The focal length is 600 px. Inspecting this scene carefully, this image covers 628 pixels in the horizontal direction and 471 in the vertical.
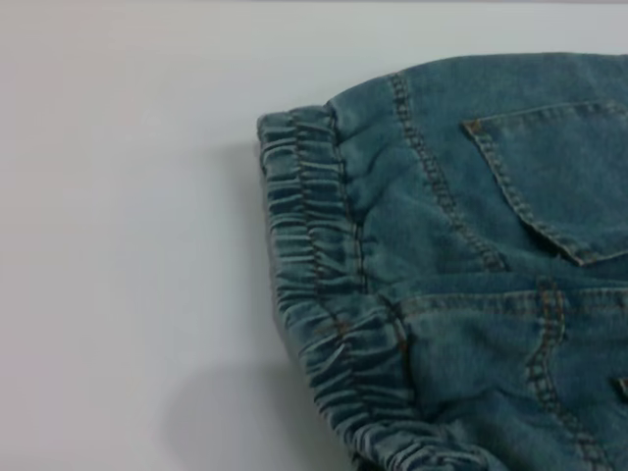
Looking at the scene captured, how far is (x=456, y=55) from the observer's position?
1.319 ft

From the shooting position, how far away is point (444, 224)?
1.001 feet

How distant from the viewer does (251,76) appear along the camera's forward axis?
0.375 m

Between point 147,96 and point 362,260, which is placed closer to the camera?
point 362,260

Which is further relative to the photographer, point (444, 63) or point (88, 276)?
point (444, 63)

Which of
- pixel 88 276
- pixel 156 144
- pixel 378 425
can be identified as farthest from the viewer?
pixel 156 144

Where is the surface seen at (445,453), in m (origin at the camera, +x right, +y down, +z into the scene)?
(0.052, 0.081, 0.228)

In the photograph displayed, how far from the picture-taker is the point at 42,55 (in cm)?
37.1

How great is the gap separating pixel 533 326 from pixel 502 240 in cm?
5.6

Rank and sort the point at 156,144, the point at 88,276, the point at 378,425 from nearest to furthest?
the point at 378,425 < the point at 88,276 < the point at 156,144

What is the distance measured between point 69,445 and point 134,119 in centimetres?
18.5

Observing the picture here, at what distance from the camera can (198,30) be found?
0.398m

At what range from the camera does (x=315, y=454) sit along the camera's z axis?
24.3cm

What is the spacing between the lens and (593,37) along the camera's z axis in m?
0.427

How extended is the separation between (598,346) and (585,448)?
0.148ft

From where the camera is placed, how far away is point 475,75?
373mm

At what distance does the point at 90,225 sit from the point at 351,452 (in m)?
0.166

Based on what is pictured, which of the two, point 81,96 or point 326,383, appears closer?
point 326,383

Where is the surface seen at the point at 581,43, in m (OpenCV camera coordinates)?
(0.191, -0.137, 0.421)

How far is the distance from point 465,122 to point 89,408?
0.821 feet

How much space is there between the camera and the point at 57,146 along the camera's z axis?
0.328 metres

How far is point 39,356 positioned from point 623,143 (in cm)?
33.7

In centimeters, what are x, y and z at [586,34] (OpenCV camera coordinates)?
(19.8, -14.6, 42.8)
